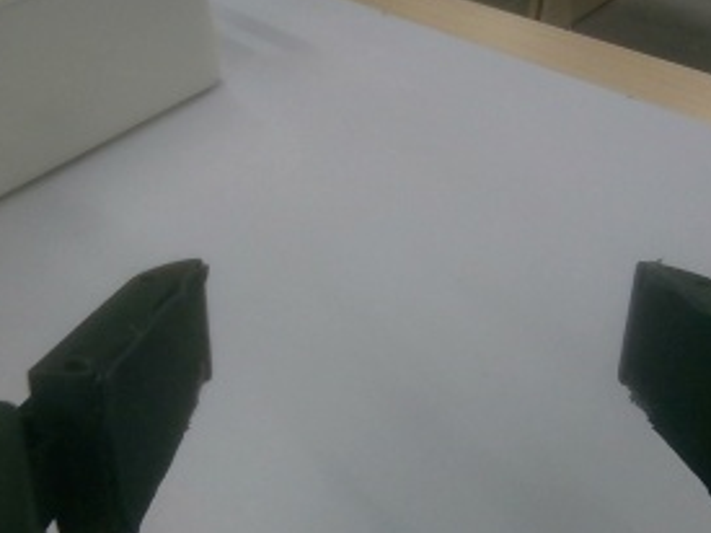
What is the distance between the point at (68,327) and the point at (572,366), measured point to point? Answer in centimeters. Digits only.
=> 21.4
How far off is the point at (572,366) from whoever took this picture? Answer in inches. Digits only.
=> 8.7
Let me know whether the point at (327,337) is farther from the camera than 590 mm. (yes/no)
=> No
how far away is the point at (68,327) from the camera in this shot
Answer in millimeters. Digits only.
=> 248
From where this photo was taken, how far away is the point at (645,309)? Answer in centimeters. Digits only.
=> 8.9
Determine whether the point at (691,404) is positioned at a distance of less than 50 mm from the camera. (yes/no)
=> No
